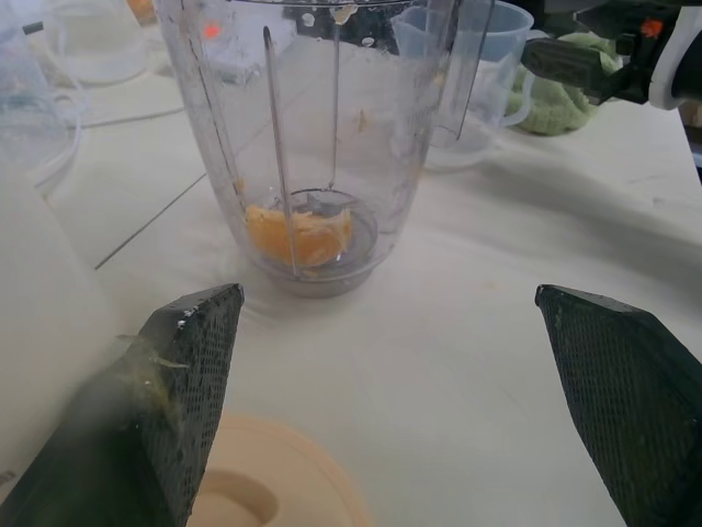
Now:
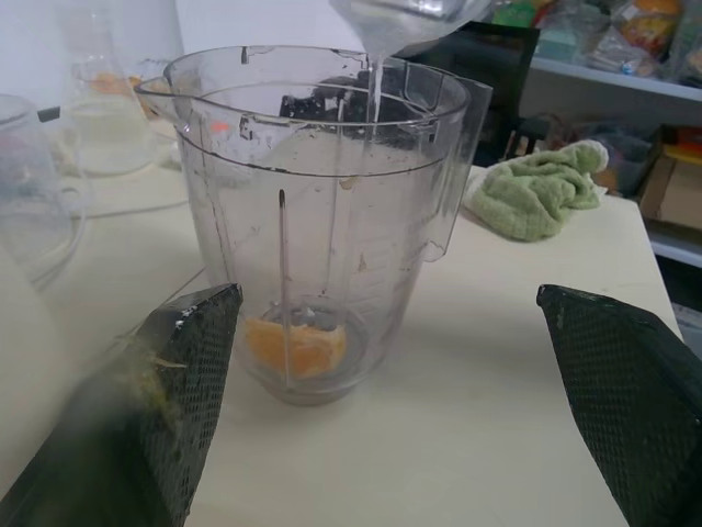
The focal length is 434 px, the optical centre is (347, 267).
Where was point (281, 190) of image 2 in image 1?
[265, 28]
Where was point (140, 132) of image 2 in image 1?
[131, 36]
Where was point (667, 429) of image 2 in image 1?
on the gripper
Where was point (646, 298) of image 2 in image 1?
[679, 191]
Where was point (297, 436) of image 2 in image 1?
[309, 326]
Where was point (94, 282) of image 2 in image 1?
[97, 190]
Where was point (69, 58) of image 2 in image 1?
out of view
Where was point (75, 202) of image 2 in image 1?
[68, 109]
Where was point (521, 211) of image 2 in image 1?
[543, 102]
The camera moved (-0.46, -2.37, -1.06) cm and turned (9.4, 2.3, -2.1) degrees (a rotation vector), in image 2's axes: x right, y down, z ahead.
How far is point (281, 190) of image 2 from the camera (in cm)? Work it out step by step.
In image 1: (265, 28)
Lens distortion: small
With the camera's turn undone = (265, 28) rotated by (-9.4, -2.3, 2.1) degrees = (260, 110)
Parallax in y = 110 − 190 = -80 px
Pixels from centre = 110 − 267 = -157 px
Depth = (focal length × move down − pixels from centre × move ahead) ÷ parallax = (434 × (-2.37) − (-157) × (-1.06)) ÷ (-80) = (-1028.58 − 166.42) ÷ (-80) = -1195 ÷ (-80) = 14.9 cm
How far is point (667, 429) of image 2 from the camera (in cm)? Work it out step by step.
In image 1: it moves with the camera, so can't triangulate
Depth by eye ≈ 6.1 cm
